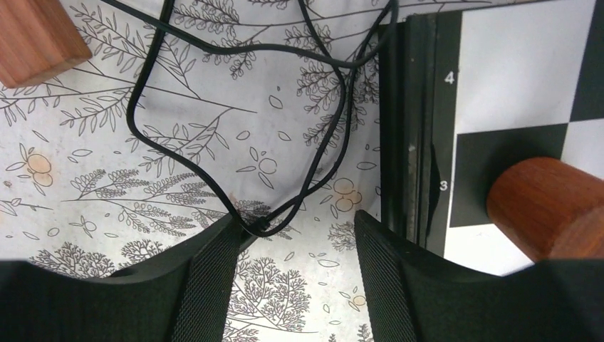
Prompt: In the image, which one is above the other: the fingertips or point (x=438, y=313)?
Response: the fingertips

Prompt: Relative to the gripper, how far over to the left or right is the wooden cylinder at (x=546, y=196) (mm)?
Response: right by 70 millimetres

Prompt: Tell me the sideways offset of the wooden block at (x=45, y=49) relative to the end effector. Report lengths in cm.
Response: left by 9.0 centimetres

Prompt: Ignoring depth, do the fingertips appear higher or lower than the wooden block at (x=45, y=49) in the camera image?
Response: lower

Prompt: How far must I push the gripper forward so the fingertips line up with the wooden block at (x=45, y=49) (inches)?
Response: 0.9 inches

